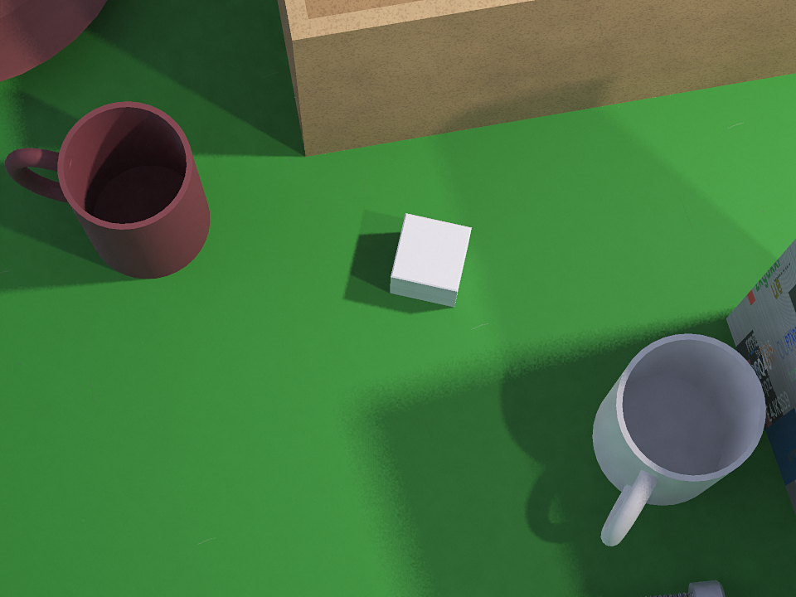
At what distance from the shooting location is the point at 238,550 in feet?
3.01

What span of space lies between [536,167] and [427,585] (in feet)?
0.80

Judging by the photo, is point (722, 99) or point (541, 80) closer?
point (541, 80)

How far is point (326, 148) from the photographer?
38.01 inches

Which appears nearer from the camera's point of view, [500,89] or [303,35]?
[303,35]

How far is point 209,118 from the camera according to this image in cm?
97.7

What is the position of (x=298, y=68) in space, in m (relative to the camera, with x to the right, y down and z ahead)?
(-0.049, -0.113, 0.842)

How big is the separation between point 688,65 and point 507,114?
10.4 centimetres

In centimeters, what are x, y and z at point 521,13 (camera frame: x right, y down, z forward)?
(6.0, -13.8, 82.7)

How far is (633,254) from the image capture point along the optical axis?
37.85 inches

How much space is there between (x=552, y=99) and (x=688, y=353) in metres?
0.17

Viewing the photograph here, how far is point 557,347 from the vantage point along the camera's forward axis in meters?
0.95

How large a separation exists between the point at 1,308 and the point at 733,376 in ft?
1.31

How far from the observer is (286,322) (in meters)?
0.95

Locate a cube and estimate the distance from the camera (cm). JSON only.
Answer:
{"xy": [429, 259], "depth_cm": 92.1}

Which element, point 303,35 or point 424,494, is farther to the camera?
point 424,494

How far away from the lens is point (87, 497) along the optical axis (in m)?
0.92

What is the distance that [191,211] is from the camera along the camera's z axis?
89.6 centimetres
